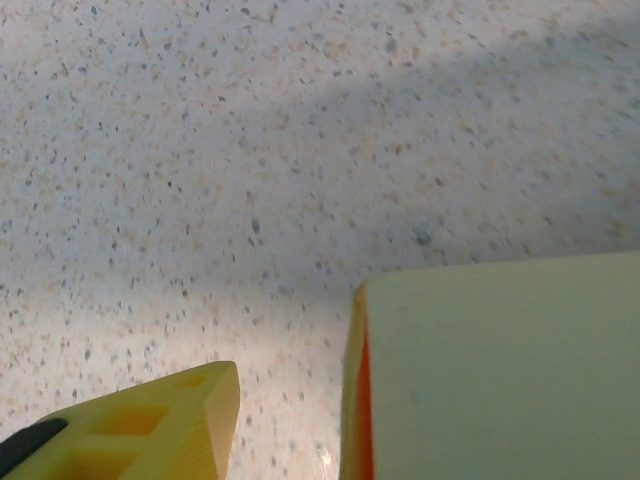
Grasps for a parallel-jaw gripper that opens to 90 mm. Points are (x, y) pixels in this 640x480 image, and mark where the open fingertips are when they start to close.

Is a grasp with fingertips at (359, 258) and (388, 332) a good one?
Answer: Yes

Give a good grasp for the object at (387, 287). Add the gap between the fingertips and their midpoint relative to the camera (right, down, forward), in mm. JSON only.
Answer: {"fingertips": [[345, 224], [411, 349]], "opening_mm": 52, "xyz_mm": [21, 17, 143]}

